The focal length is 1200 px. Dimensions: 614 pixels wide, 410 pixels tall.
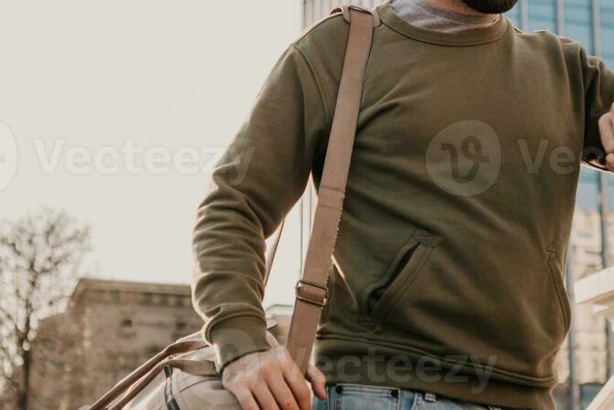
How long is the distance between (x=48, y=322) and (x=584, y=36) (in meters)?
42.3

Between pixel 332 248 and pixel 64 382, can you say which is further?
pixel 64 382

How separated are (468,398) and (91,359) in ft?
105

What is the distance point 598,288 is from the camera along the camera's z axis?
4959 millimetres

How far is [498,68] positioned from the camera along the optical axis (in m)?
2.34

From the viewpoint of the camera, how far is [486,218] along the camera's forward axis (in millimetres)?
2173

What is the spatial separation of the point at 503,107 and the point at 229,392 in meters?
0.76

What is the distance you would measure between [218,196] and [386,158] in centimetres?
32

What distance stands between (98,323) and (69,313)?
14.8ft

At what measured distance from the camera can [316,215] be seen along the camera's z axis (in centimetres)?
214

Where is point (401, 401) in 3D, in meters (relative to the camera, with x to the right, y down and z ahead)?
(0.16, 0.34, 2.08)

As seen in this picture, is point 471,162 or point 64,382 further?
point 64,382

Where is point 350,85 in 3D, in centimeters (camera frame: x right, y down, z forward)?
(8, -23, 229)

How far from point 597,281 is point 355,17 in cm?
292

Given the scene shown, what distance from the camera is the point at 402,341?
83.1 inches

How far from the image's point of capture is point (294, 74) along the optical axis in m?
2.32

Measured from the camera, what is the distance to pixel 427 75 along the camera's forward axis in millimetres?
2288

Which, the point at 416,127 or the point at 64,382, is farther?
the point at 64,382

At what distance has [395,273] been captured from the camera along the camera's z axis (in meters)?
2.13

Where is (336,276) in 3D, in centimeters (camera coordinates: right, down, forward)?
(5, 13, 223)

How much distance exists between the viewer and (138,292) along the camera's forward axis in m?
70.0
